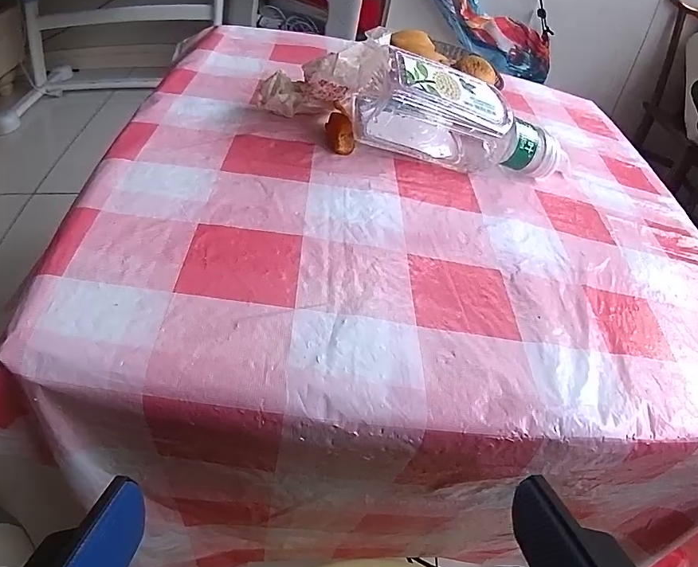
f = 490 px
- Which is nearer to the camera, would you say: the spot at (580,275) or the spot at (550,453)?
- the spot at (550,453)
- How far back from the lens is the spot at (617,342)?
- about 24.9 cm
- Seen from the camera, which is farther off, the spot at (607,367) or the spot at (450,446)?
- the spot at (607,367)
- Depth of the spot at (374,152) from the viewer?
- about 34.8 cm
- What distance separates the spot at (400,41) from the camera?
- about 46.6 cm
- How far is the spot at (607,367) from the spot at (400,41)?
- about 38.5 cm
- Please determine how far apart the spot at (374,152) and the spot at (450,446) are.
- about 22.4 cm
